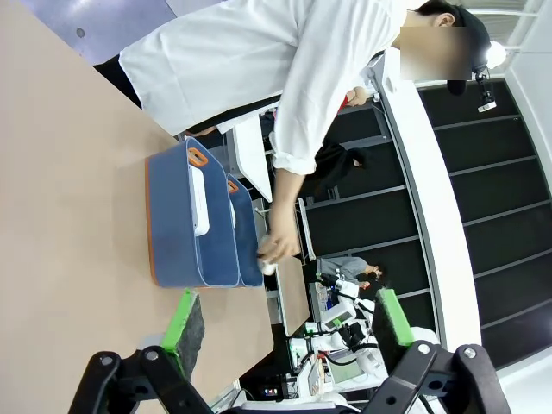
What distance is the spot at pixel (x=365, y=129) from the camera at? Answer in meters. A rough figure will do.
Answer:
4.0
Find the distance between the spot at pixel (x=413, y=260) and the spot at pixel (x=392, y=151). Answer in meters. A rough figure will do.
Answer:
1.4
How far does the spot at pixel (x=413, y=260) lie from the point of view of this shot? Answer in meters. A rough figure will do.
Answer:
3.6
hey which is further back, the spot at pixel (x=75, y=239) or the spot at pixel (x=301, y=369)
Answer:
spot at pixel (x=301, y=369)
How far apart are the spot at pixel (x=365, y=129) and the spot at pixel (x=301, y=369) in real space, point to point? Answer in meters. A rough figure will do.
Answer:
3.2
